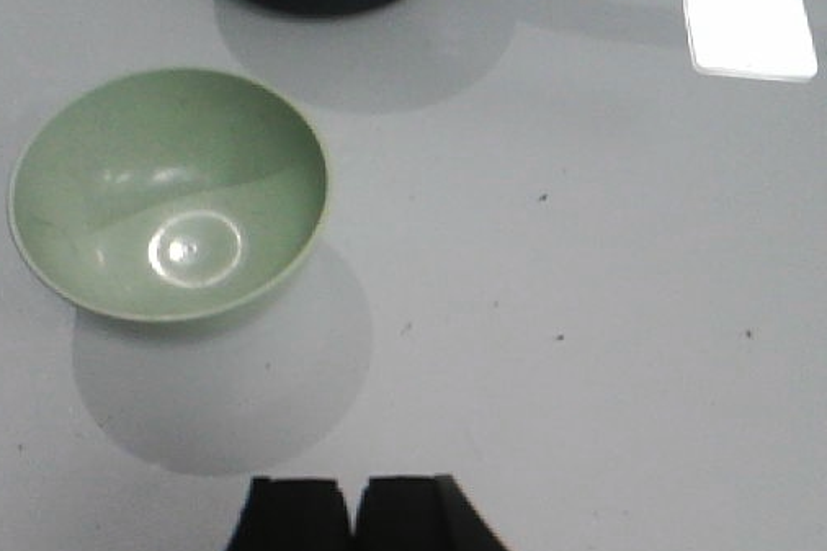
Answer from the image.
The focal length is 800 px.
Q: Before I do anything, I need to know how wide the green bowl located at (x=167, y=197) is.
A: 13.3 cm
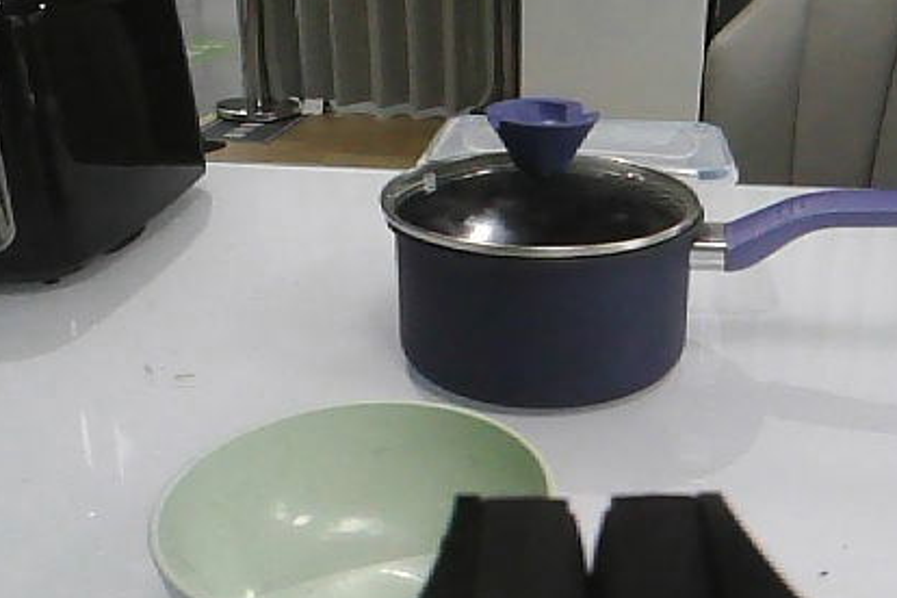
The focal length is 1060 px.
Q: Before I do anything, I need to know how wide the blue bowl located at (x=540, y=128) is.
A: 5.1 cm
